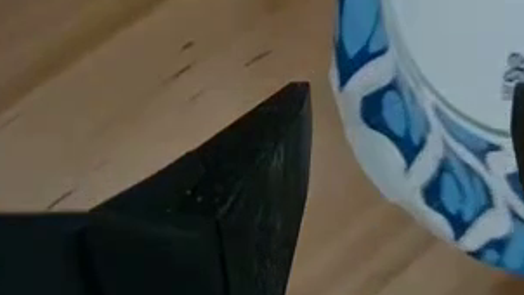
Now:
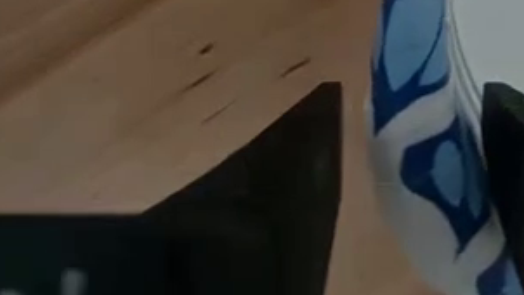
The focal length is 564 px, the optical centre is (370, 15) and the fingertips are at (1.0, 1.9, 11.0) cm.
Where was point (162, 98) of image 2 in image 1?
[154, 85]
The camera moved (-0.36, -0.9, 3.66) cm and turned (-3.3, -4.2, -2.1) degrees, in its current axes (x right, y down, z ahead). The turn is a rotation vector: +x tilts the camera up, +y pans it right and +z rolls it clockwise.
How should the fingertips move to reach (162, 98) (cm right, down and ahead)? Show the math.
Match in image 1: (154, 85)
Lens distortion: small
Without the rotation = (154, 85) rotated by (3.3, 4.2, 2.1) degrees = (199, 44)
Shift in y = 44 - 98 = -54 px
Pixels from centre = 44 - 15 = 29 px
Depth = (focal length · move down - pixels from centre · move ahead) / shift = (564 · (-0.9) - 29 · 3.66) / (-54) = (-507.6 - 106.14) / (-54) = -613.74 / (-54) = 11.4 cm
Right of the camera = (x - centre x) · depth / focal length = (162 - 370) · 11.4 / 564 = -4.2 cm
Down from the camera = (y - centre y) · depth / focal length = (98 - 15) · 11.4 / 564 = 1.7 cm
From the fingertips = (right, down, depth) - fingertips = (-4.2, 1.7, 11.4) - (1.0, 1.9, 11.0) = (-5.2, -0.2, 0.4) cm
Between the fingers? no
